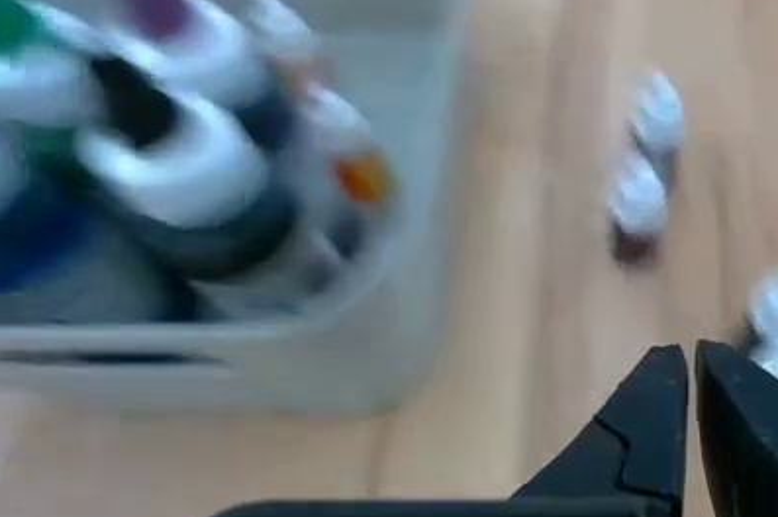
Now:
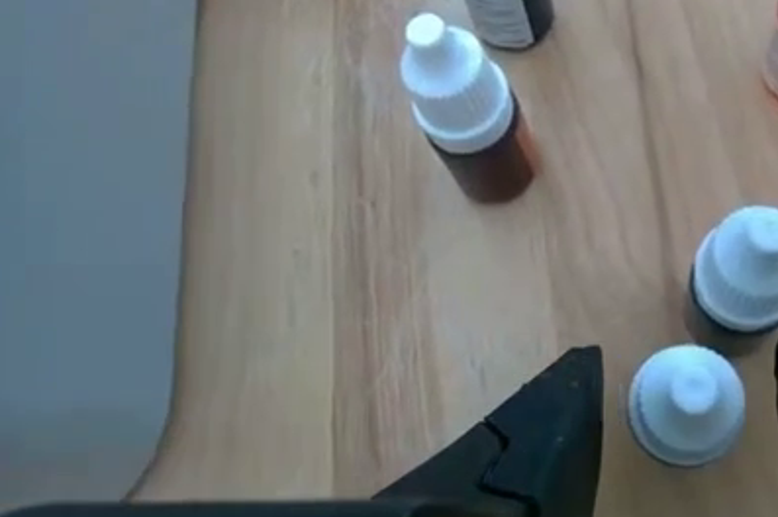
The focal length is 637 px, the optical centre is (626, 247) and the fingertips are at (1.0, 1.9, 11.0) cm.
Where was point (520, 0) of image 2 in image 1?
[665, 168]
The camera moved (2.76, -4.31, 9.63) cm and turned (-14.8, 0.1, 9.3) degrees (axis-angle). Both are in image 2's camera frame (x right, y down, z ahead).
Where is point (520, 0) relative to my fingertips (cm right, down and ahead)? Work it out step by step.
Same point in image 1: (665, 168)
Lens distortion: small
Without the rotation = (665, 168) rotated by (14.8, -0.1, -9.3) degrees = (638, -14)
Parallax in x = 638 - 520 = 118 px
Pixels from centre = 638 - 626 = 12 px
Depth = (focal length * move right - pixels from centre * move ahead) / parallax = (637 * 2.76 - 12 * 9.63) / 118 = (1758.12 - 115.56) / 118 = 1642.56 / 118 = 13.9 cm
Right of the camera = (x - centre x) * depth / focal length = (520 - 626) * 13.9 / 637 = -2.3 cm
Down from the camera = (y - centre y) * depth / focal length = (0 - 247) * 13.9 / 637 = -5.4 cm
Offset = (right, down, depth) - fingertips = (-2.3, -5.4, 13.9) - (1.0, 1.9, 11.0) = (-3.3, -7.3, 2.9) cm
Between the fingers? no
